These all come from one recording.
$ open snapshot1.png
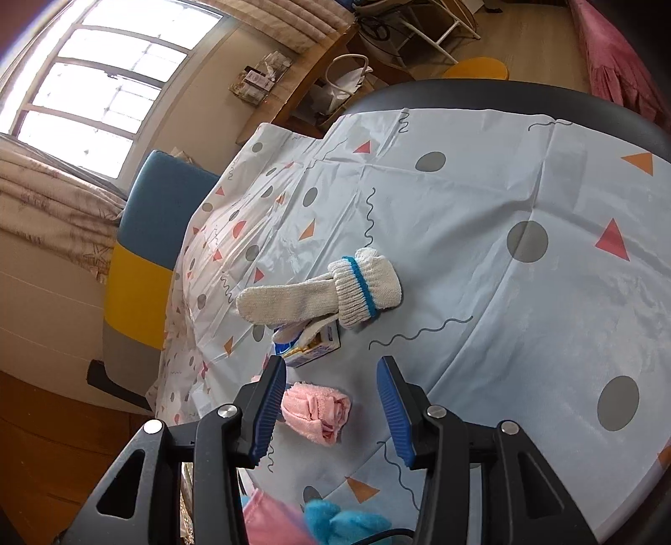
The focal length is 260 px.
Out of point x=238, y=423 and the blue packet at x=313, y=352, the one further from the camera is the blue packet at x=313, y=352.
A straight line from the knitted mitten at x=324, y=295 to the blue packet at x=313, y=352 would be 2.7 inches long.
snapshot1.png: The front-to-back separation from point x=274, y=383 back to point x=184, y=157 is 30.3 inches.
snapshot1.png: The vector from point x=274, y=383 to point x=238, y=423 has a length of 1.0 inches.
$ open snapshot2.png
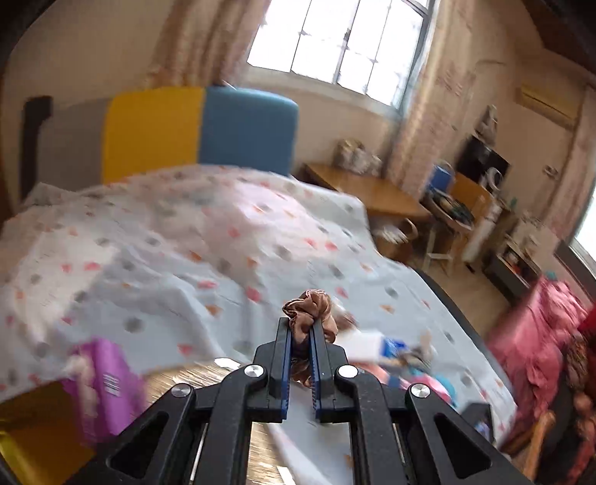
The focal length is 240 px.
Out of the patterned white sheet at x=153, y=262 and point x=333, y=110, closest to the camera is the patterned white sheet at x=153, y=262.
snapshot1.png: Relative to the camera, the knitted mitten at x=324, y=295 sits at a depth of 7.7 inches.
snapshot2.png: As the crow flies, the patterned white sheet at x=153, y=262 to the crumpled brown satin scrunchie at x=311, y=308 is 18.3 inches.
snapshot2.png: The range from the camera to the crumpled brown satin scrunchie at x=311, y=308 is 4.6 inches.
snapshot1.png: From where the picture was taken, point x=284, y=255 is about 13.9 inches away.
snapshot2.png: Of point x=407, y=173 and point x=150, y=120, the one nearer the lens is point x=150, y=120.
